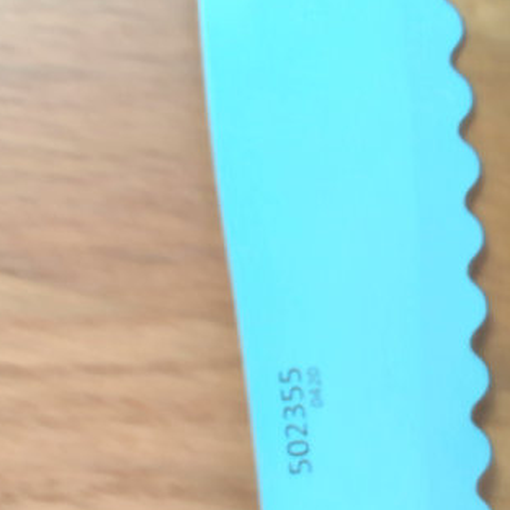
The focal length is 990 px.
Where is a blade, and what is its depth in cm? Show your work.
Pixel: (345, 339)
Opposite edges: (239, 331), (485, 308)
Size in the image = sqrt((485 - 239)**2 + (331 - 308)**2) = 247 px
Actual size ~ 3.4 cm
Depth = focal length * actual size / size in the image = 990 * 3.4 / 247 = 13.6 cm
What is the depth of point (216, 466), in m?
0.141
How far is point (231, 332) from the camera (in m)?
0.140
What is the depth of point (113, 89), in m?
0.139
